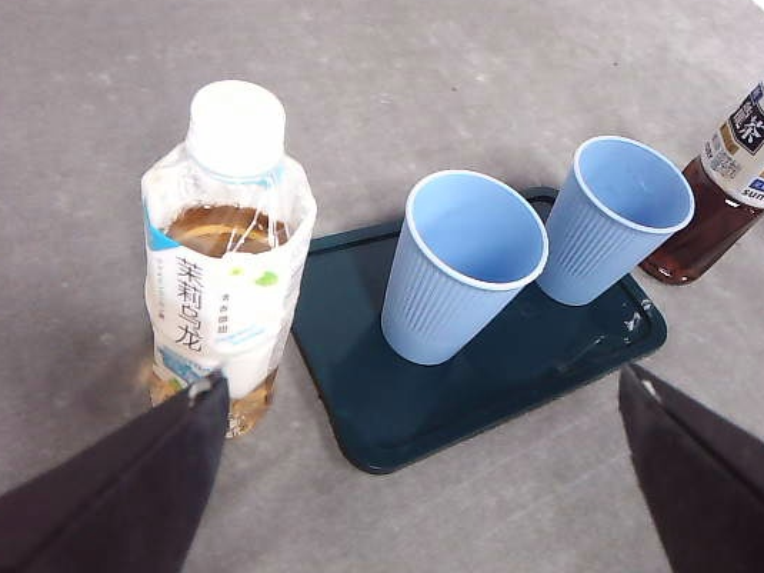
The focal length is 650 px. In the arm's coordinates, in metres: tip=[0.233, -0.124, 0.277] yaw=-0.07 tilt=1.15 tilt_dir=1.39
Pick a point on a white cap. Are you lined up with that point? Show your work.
White cap: pixel (236, 133)
Spot straight below the gripper: below the picture
Offset right in the picture ≈ -0.057 m
Offset up in the picture ≈ 0.113 m
Picture right, in the arm's axes = (cos(yaw), sin(yaw)) = (cos(-0.07), sin(-0.07)) = (0.998, -0.070)
Picture up, in the arm's axes = (-sin(yaw), cos(yaw)) = (0.070, 0.998)
Move = offset right × picture right + offset up × picture up = -0.057 × (0.998, -0.070) + 0.113 × (0.070, 0.998) = (-0.049, 0.117) m
New position = tip + move = (0.233, -0.124) + (-0.049, 0.117) = (0.184, -0.007) m
Length of the move = √((-0.049)² + 0.117²) = 0.127 m
Lined up (within 0.02 m)? 0.127 ≥ 0.02, so no
